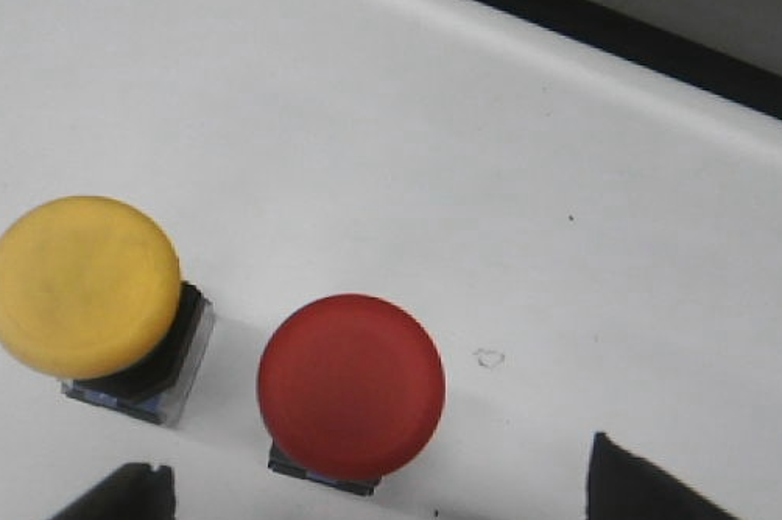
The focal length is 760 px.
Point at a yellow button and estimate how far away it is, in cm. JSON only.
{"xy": [83, 277], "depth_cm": 15.5}
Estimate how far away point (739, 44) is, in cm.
25.6
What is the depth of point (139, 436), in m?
0.22
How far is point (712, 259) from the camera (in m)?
0.25
